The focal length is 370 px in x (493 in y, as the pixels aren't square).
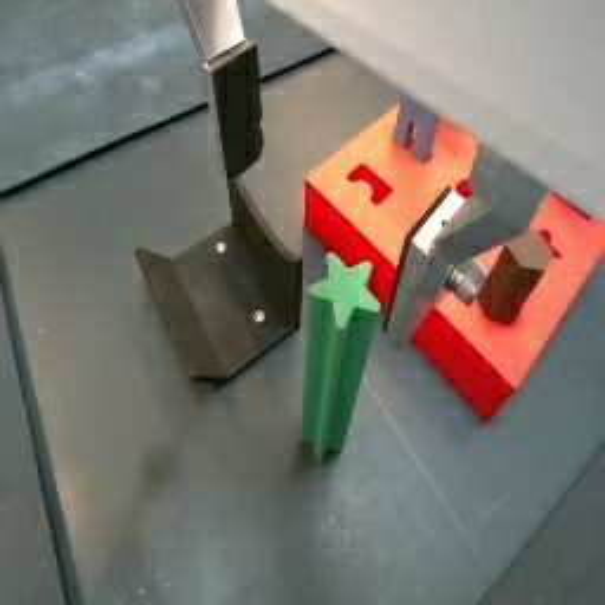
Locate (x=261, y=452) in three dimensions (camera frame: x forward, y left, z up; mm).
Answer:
(294, 28, -90)

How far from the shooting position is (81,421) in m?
0.302

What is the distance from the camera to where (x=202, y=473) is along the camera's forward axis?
28.6 centimetres

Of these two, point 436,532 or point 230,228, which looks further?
point 230,228

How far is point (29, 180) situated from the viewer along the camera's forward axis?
1.376ft

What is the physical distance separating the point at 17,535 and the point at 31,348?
0.134 meters

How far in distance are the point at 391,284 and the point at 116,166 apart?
1.112 ft

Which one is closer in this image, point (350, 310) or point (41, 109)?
point (350, 310)

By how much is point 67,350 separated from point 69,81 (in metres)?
0.254

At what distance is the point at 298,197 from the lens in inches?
16.58

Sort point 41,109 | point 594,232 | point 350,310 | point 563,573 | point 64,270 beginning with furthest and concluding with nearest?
point 41,109, point 64,270, point 594,232, point 563,573, point 350,310

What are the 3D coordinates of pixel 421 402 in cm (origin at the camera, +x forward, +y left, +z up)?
(31.4, -10.8, -6.4)

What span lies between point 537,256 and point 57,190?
479 millimetres

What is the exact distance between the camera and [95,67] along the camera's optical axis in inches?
17.21

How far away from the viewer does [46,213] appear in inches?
15.92

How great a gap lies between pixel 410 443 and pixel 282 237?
0.199m

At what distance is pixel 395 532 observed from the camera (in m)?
0.270

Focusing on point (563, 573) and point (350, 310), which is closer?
point (350, 310)

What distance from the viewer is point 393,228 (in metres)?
0.335

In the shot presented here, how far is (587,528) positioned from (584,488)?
3.0cm

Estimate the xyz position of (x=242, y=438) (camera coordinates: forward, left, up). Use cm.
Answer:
(29.9, 4.3, -8.3)

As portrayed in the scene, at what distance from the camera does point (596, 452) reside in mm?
298

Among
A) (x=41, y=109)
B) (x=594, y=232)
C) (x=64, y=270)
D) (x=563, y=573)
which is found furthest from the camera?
(x=41, y=109)
